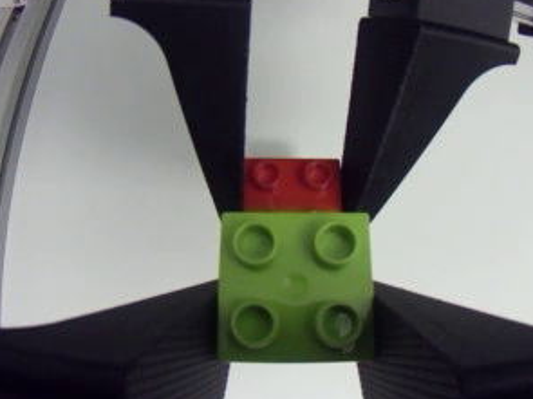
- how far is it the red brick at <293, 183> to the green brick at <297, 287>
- Looks like 5 cm.
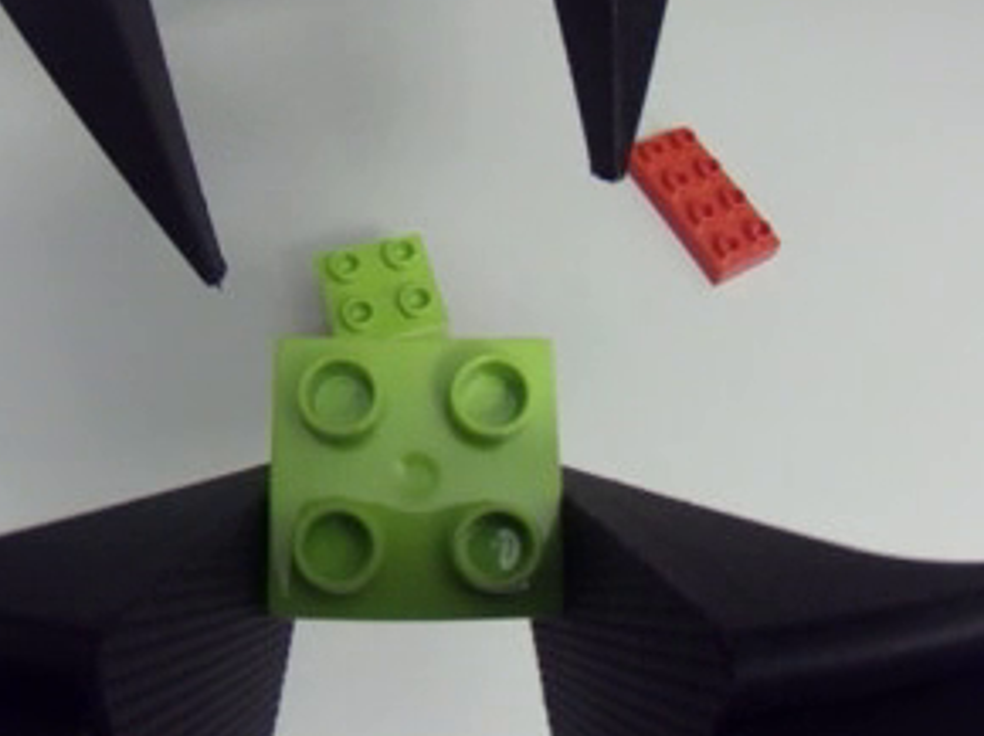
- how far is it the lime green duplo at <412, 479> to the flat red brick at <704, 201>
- Looks like 22 cm.
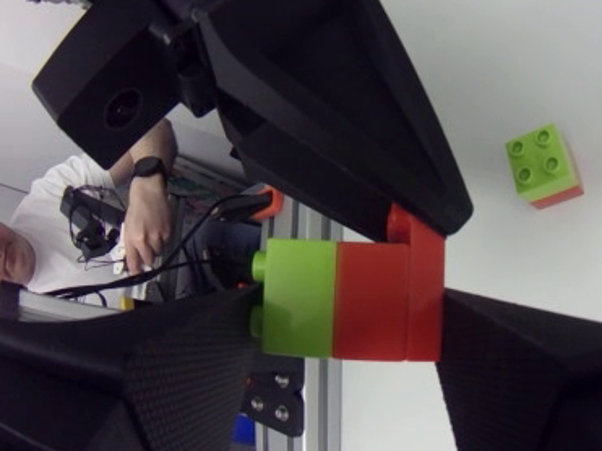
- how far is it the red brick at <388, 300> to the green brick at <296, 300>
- Looks like 3 cm.
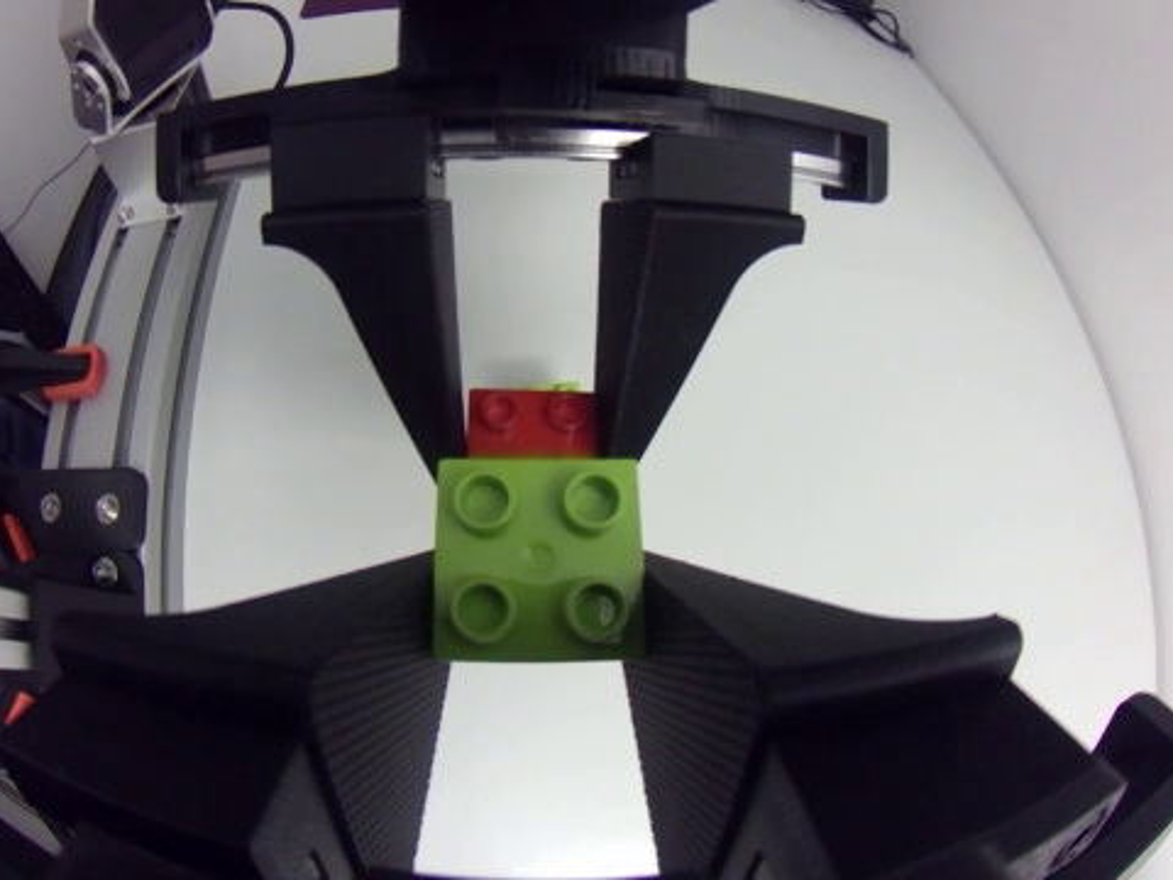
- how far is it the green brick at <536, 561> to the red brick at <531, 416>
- Looks like 5 cm.
